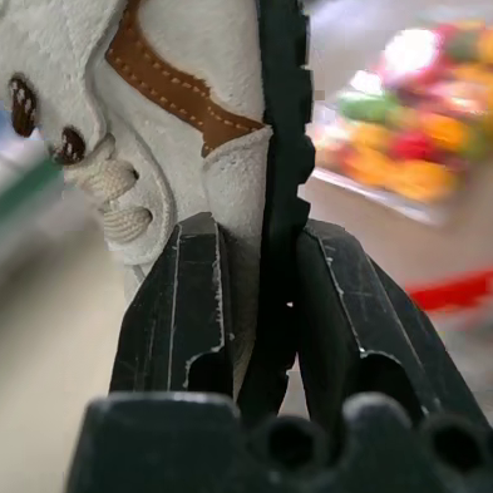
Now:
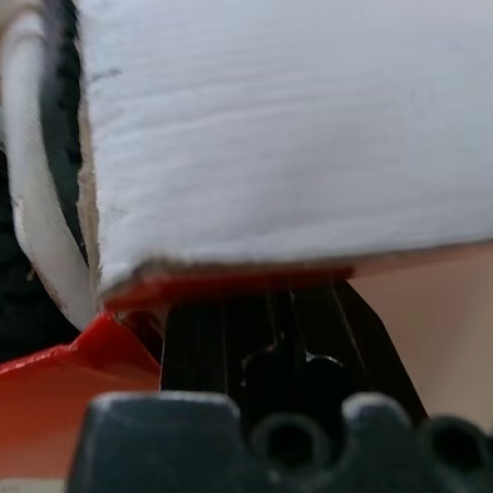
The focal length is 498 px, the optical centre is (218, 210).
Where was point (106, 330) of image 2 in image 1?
out of view
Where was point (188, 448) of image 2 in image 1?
on the gripper
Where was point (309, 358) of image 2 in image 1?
moved
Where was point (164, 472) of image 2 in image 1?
on the gripper
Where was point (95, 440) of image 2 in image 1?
on the gripper
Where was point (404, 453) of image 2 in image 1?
on the gripper
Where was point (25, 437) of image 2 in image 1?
out of view
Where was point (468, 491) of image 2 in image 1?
on the gripper
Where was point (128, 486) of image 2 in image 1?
on the gripper
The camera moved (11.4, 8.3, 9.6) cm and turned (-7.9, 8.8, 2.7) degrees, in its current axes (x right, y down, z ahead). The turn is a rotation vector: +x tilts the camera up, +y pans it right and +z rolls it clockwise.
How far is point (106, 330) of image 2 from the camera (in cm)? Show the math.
In image 1: out of view, so can't triangulate
Depth by eye ≈ 7.6 cm
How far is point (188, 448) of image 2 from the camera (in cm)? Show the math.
In image 1: it moves with the camera, so can't triangulate
Depth by eye ≈ 5.2 cm
